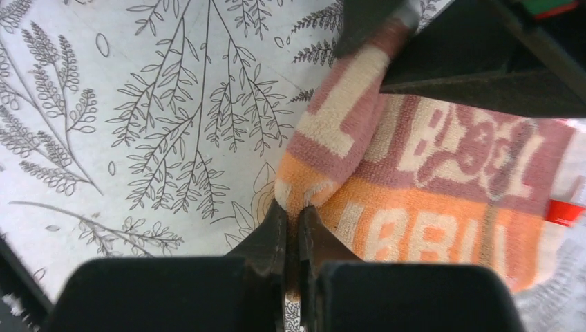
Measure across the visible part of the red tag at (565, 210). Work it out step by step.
Actual size ≈ 1.6 cm
Edges: (562, 224), (568, 202)
Size in the image = √((568 − 562)² + (224 − 202)²) = 23 px
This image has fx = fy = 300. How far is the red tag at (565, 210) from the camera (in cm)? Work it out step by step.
Distance = focal length × actual size / size in the image = 300 × 1.6 / 23 = 20.9 cm
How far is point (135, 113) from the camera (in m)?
0.120
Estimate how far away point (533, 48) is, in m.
0.056
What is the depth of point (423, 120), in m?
0.148
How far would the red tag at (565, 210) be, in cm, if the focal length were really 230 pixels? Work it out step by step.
Distance = focal length × actual size / size in the image = 230 × 1.6 / 23 = 16.0 cm
